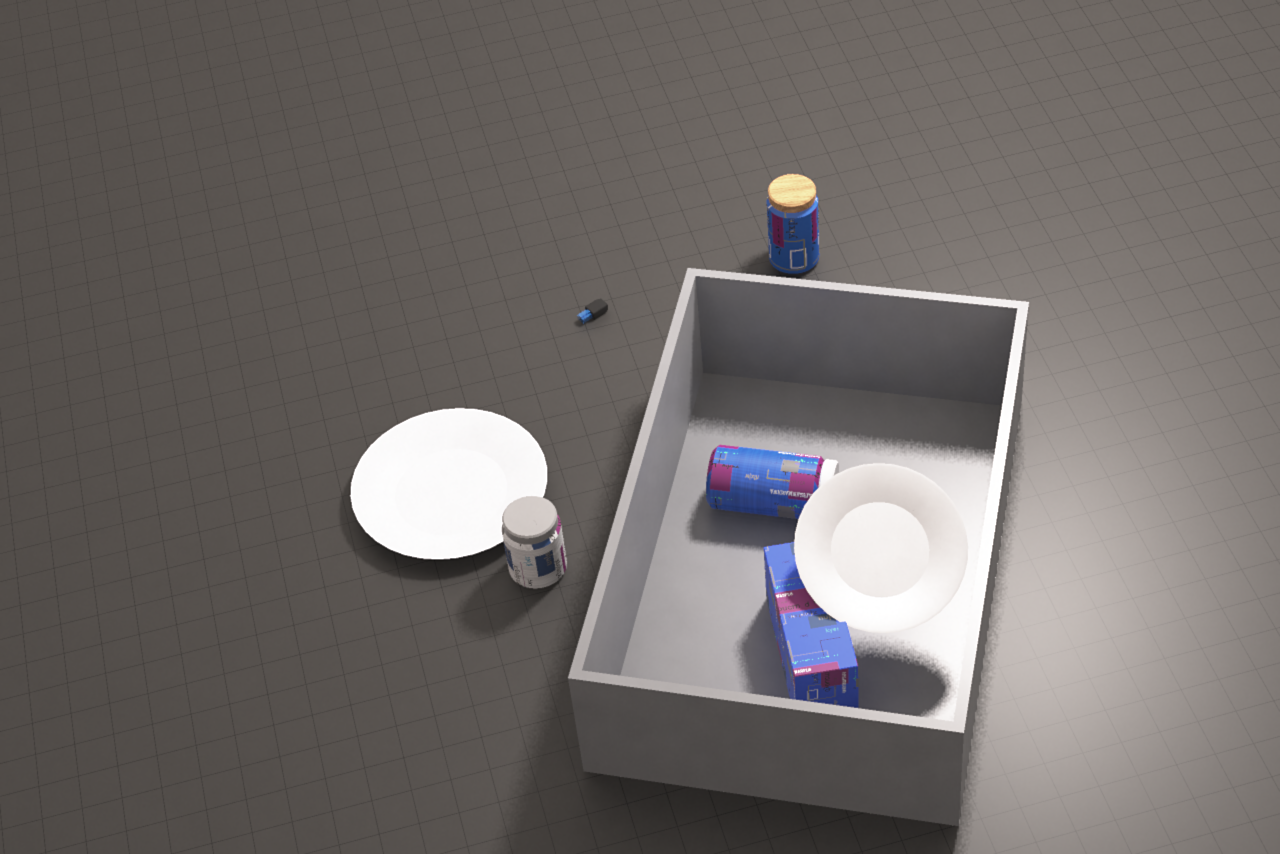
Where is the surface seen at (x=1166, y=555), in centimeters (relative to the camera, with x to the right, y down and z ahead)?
(59.3, 14.5, 256.8)

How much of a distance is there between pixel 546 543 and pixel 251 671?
0.36 m

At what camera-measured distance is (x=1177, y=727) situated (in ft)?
7.92

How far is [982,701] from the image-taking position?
8.054 feet

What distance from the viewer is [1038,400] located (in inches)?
107.80

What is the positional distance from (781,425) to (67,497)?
34.08 inches

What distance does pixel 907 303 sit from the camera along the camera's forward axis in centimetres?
264.0

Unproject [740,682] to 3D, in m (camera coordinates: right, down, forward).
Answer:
(0.110, 0.279, 2.492)

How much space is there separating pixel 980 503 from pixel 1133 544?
179mm

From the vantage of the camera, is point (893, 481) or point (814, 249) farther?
point (814, 249)

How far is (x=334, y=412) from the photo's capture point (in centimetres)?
281.2

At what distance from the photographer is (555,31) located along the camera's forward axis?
328.2cm

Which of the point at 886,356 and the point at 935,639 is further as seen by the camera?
the point at 886,356

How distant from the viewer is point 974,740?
2.42m

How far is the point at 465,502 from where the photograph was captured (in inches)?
106.03

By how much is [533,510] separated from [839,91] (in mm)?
902

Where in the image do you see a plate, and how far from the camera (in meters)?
[881, 548], 2.455 meters

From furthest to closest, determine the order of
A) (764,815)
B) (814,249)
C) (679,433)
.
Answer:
1. (814,249)
2. (679,433)
3. (764,815)
